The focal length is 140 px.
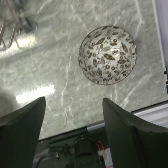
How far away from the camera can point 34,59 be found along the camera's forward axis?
32.4cm

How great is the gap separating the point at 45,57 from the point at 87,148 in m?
0.245

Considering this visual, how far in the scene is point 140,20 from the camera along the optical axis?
1.027 ft

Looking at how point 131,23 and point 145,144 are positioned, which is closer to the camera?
point 145,144

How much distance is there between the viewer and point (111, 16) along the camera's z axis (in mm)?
306

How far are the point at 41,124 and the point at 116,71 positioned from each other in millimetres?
229

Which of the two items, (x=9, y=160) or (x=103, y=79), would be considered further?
(x=103, y=79)

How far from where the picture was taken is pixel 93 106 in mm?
371

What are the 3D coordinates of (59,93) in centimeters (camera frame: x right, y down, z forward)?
(-6.4, 2.5, 35.4)

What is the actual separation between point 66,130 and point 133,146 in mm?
348

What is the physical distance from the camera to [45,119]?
1.229 feet

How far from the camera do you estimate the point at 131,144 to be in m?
0.066

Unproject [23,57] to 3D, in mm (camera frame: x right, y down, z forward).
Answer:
(-144, -63, 321)

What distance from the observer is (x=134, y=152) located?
6.4 centimetres

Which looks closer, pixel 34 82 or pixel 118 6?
pixel 118 6

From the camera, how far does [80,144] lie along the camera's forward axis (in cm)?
35.6

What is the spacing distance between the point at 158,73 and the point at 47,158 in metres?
0.396
